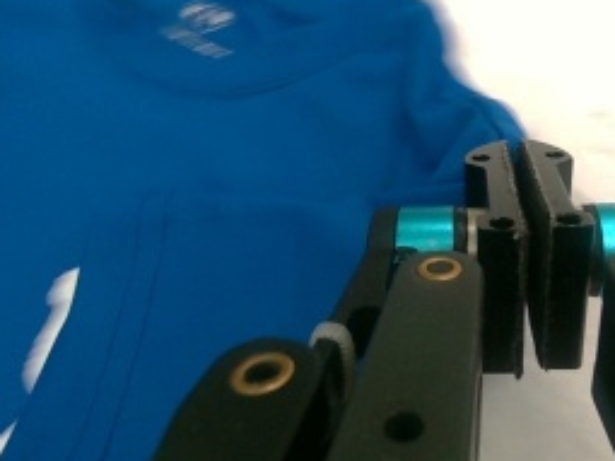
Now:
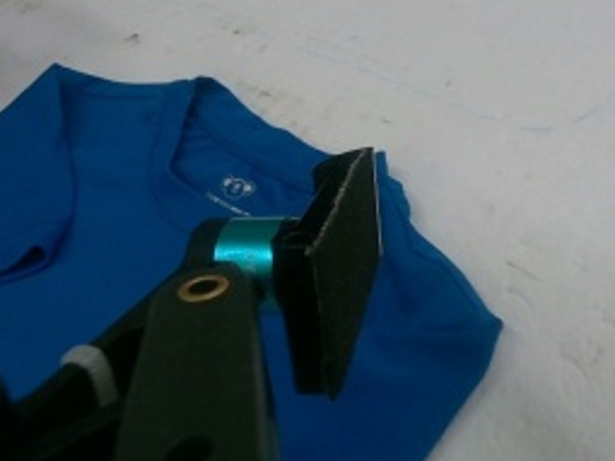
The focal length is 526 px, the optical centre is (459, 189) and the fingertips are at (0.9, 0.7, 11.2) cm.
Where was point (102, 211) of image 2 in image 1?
[24, 55]
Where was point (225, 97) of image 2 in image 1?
out of view
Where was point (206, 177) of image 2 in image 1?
[161, 6]
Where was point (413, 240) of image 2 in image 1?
[443, 88]
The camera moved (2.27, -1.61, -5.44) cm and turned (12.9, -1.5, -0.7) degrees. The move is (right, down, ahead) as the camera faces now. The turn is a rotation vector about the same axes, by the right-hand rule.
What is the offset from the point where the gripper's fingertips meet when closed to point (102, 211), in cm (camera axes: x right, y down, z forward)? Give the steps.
In image 1: (24, 55)
Lens distortion: small
Without the rotation = (24, 55) rotated by (-12.9, 1.5, 0.7) degrees = (61, 173)
Shift in x = 61 - 102 = -41 px
Pixels from centre = 61 - 459 = -398 px
Depth = (focal length * move right - pixels from centre * move ahead) / shift = (526 * 2.27 - (-398) * (-5.44)) / (-41) = (1194.02 - 2165.12) / (-41) = -971.1 / (-41) = 23.7 cm
Right of the camera ~ -16.3 cm
Down from the camera ~ 1.0 cm
Offset = (right, down, depth) - fingertips = (-16.3, 1.0, 23.7) - (0.9, 0.7, 11.2) = (-17.2, 0.3, 12.5) cm
Between the fingers? no
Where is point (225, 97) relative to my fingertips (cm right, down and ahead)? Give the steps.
In image 1: out of view, so can't triangulate
Estimated depth ~ 27.5 cm
Right of the camera = (x - centre x) * depth / focal length = (225 - 459) * 27.5 / 526 = -12.2 cm
Down from the camera = (y - centre y) * depth / focal length = (97 - 189) * 27.5 / 526 = -4.8 cm
Offset = (right, down, depth) - fingertips = (-12.2, -4.8, 27.5) - (0.9, 0.7, 11.2) = (-13.1, -5.5, 16.3) cm
Between the fingers? no
